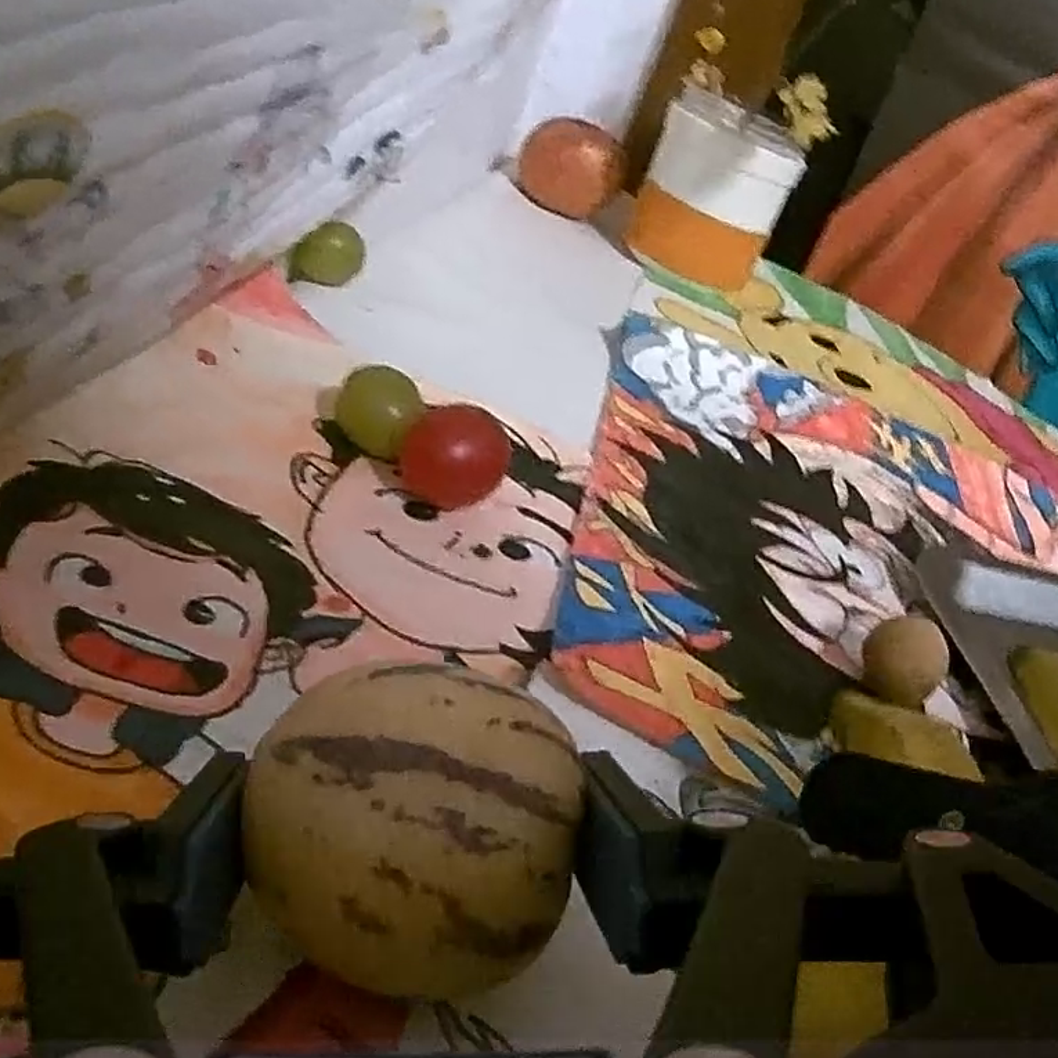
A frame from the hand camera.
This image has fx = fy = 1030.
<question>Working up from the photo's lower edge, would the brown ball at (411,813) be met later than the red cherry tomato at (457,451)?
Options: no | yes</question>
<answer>no</answer>
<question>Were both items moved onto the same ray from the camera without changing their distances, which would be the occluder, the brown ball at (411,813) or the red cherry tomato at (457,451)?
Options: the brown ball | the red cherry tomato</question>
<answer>the brown ball</answer>
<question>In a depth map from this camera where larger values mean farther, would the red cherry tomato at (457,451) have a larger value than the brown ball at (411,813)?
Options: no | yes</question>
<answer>yes</answer>
